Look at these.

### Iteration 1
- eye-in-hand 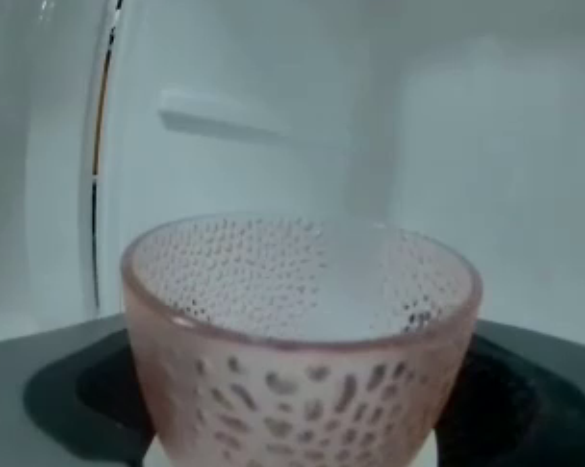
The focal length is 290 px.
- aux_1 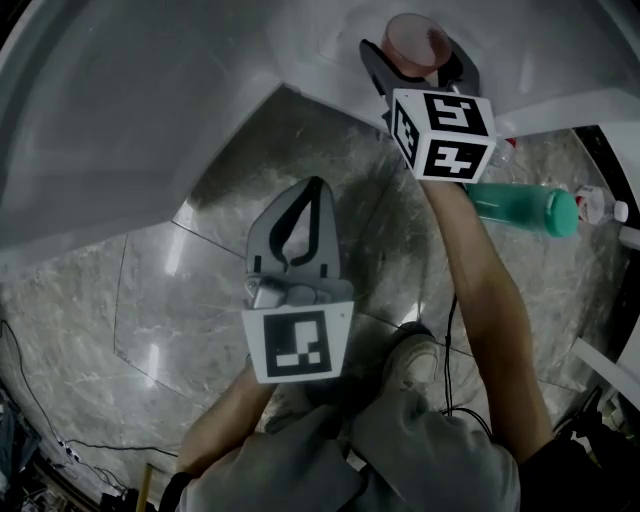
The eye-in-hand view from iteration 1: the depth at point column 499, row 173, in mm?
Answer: 142
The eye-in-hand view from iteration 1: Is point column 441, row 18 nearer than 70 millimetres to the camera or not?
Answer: no

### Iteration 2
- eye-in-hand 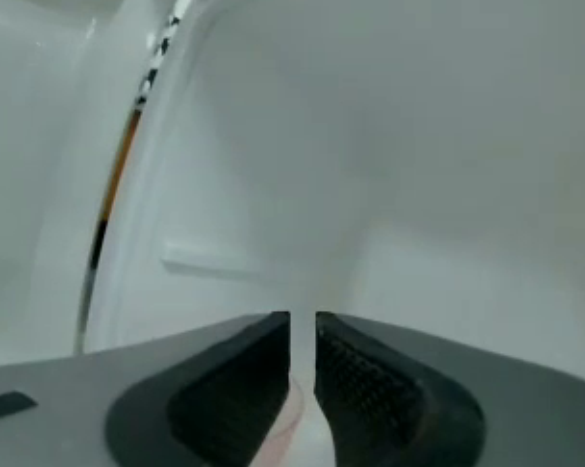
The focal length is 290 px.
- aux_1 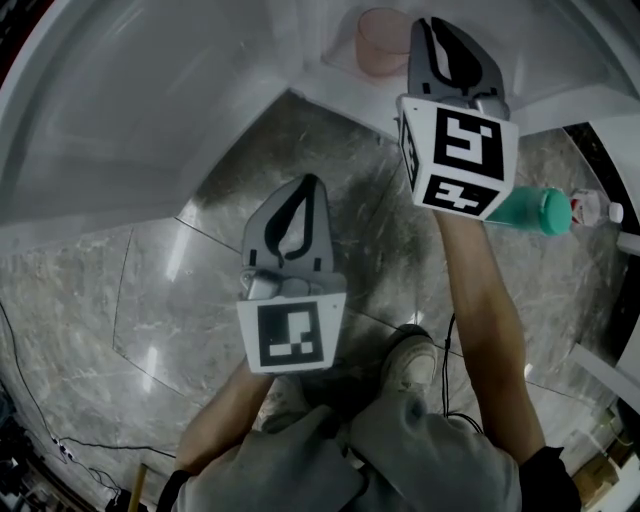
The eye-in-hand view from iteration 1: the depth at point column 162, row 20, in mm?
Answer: 124
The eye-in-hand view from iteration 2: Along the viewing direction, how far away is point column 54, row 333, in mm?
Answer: 164
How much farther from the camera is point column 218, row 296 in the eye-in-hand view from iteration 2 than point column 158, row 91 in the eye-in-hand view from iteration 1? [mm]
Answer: 78
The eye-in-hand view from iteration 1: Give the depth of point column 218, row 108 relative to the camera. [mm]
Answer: 158
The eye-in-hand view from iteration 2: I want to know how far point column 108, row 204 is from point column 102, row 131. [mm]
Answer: 45
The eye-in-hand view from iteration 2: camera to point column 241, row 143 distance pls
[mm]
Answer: 190
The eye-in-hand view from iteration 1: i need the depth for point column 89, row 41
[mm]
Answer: 122
